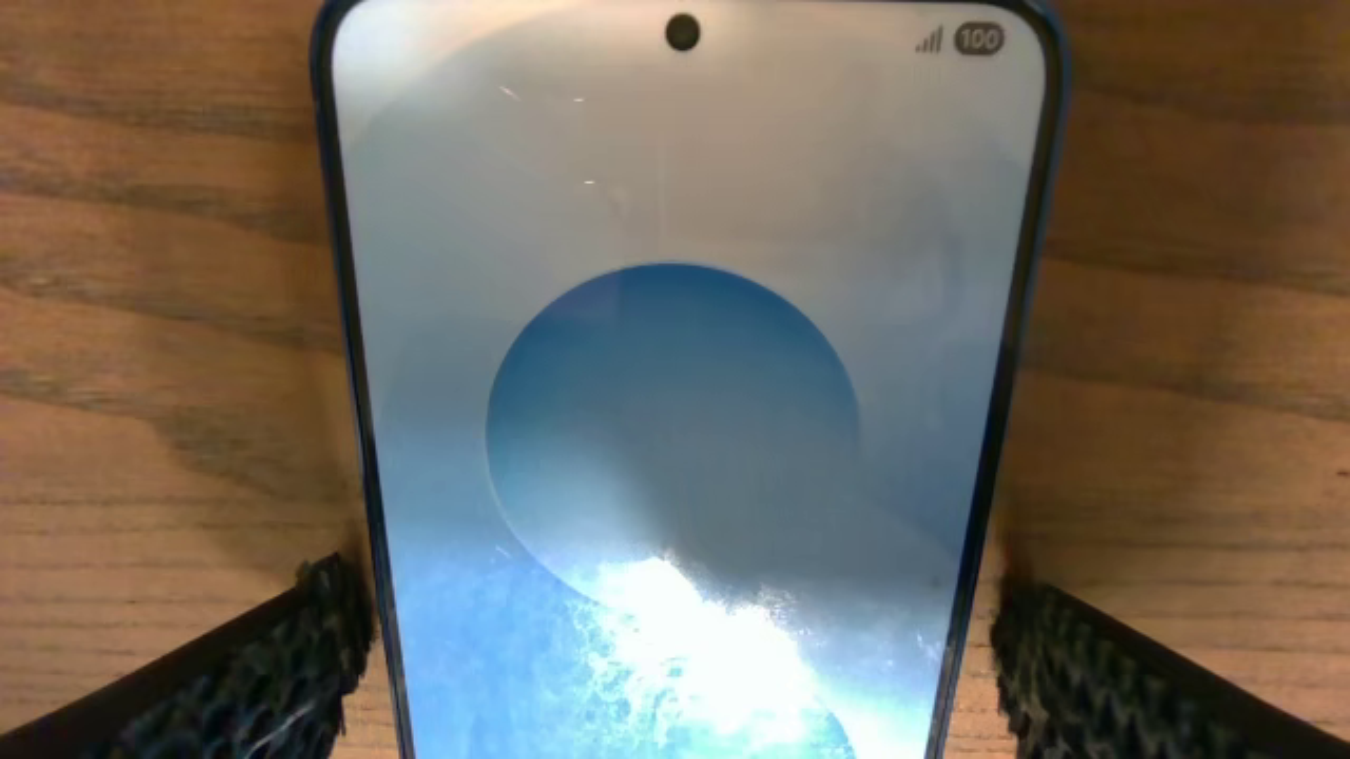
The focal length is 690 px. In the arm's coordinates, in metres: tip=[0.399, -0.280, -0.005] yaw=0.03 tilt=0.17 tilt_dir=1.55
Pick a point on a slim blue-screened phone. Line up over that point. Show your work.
Slim blue-screened phone: at (676, 317)
Spot straight below the gripper: (672, 623)
Gap right in the picture ≈ 0.000 m
Gap up in the picture ≈ 0.045 m
Picture right, in the arm's axes = (cos(yaw), sin(yaw)) = (cos(0.03), sin(0.03)) = (1.000, 0.030)
Picture up, in the arm's axes = (-sin(yaw), cos(yaw)) = (-0.030, 1.000)
Move = gap right × picture right + gap up × picture up = 0.000 × (1.000, 0.030) + 0.045 × (-0.030, 1.000) = (-0.001, 0.045) m
Target = tip + move = (0.399, -0.280) + (-0.001, 0.045) = (0.398, -0.235) m
Distance to move = √((-0.001)² + 0.045²) = 0.045 m
Lined up before the move (within 0.02 m)? 0.045 ≥ 0.02, so no
